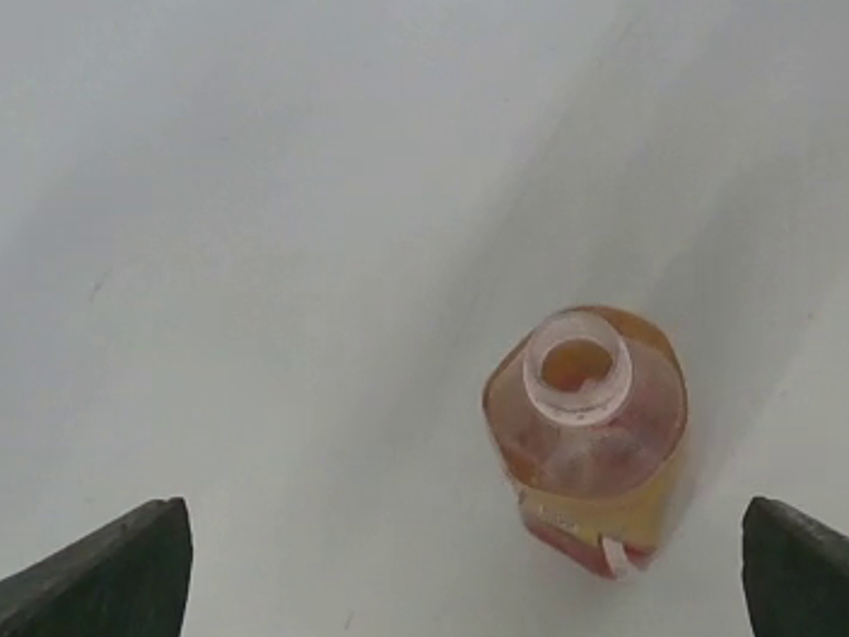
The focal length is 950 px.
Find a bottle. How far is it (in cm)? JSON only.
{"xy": [587, 396], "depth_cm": 26.5}
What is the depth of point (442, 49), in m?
0.535
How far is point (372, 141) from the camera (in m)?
0.521
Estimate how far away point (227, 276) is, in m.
0.507
